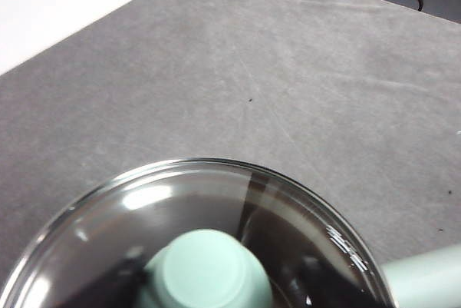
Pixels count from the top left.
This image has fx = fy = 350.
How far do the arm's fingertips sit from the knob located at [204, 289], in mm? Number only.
23

